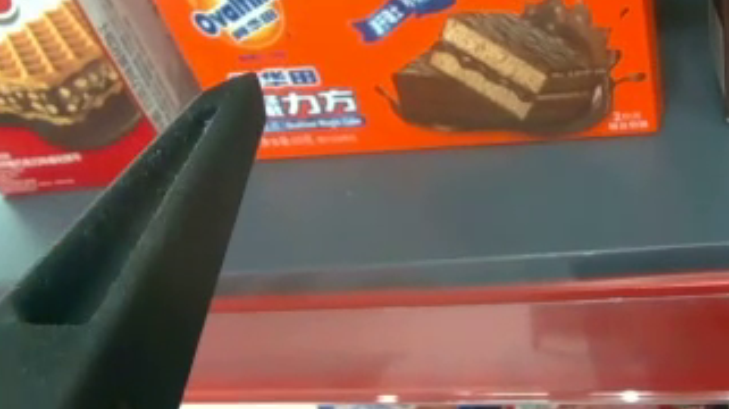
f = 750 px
(1) How much distance separates the camera from the red edge strip at pixel (446,346) in centimeters? Roughly is fine.
Solution: Approx. 25 centimeters.
(2) how far between the red edge strip at pixel (446,346) and the orange box at pixel (414,3)
Use centimeters. Roughly is fine.
Solution: Approx. 12 centimeters.
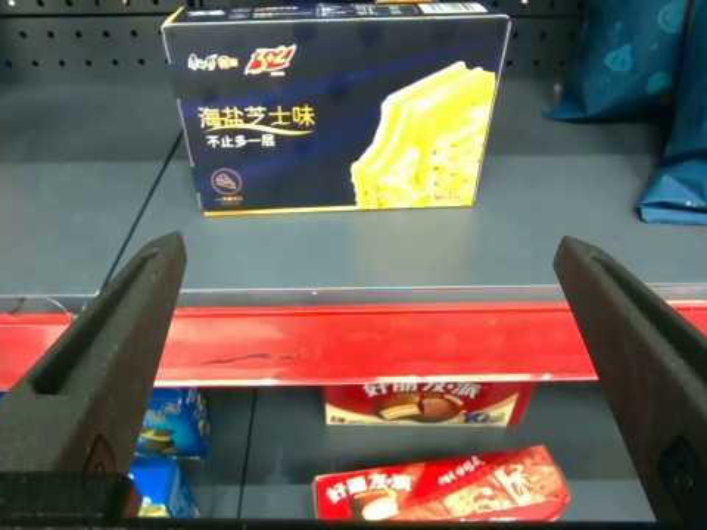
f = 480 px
(3) How much distance separates the camera from the navy cracker box at pixel (335,109) in centimeters? Roughly is fine.
Solution: Approx. 28 centimeters.
(4) how far between the navy cracker box at pixel (335,109) and the surface at (507,174)
Use centimeters. Roughly is fine.
Solution: Approx. 14 centimeters.
